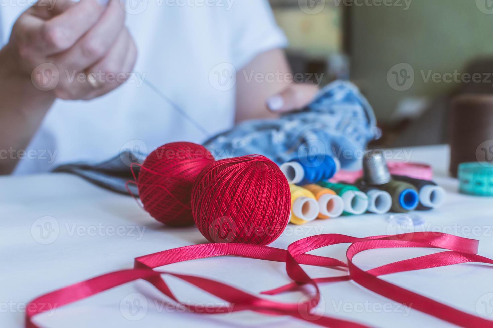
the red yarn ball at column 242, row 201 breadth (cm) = 5.8
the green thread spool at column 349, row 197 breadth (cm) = 2.1
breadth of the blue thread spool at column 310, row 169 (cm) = 1.9
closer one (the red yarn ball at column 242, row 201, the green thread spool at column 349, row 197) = red yarn ball
